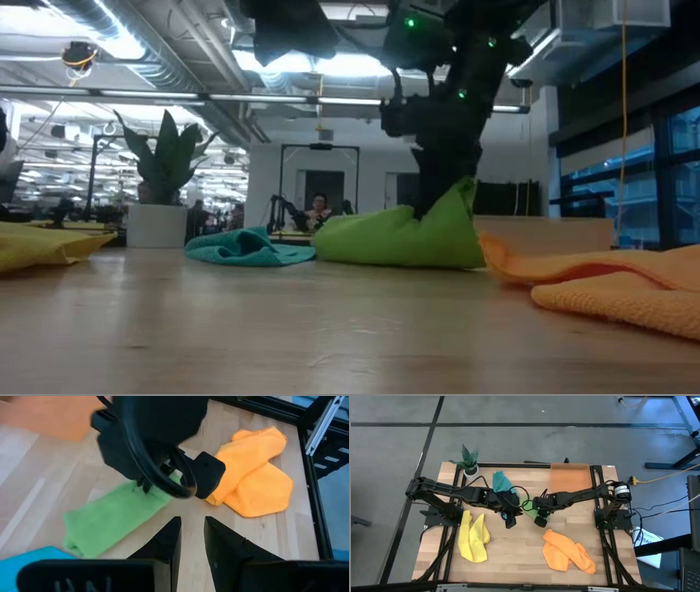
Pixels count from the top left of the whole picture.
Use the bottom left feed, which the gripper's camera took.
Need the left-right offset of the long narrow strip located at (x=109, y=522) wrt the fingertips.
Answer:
122 millimetres to the left
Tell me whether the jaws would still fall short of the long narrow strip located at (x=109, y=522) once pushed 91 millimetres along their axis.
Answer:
yes
